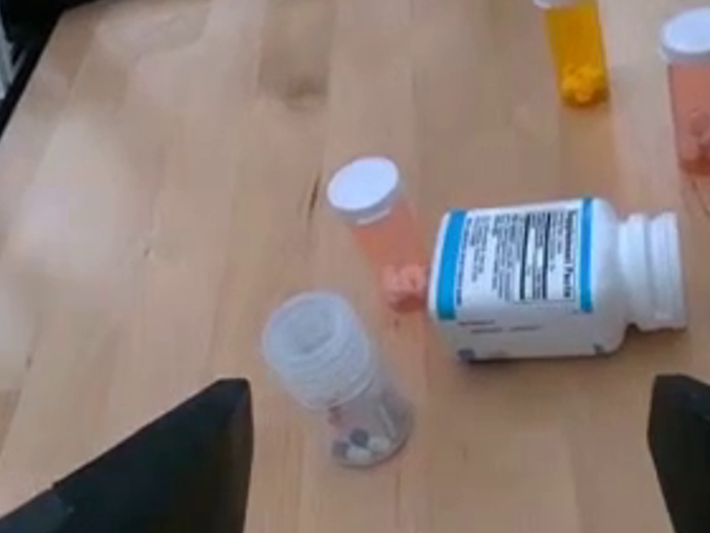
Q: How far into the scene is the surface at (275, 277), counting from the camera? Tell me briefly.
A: It's about 14.5 inches away.
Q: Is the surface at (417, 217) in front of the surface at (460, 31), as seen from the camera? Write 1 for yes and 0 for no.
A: 1
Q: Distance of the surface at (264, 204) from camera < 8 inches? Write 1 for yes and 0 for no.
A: 0
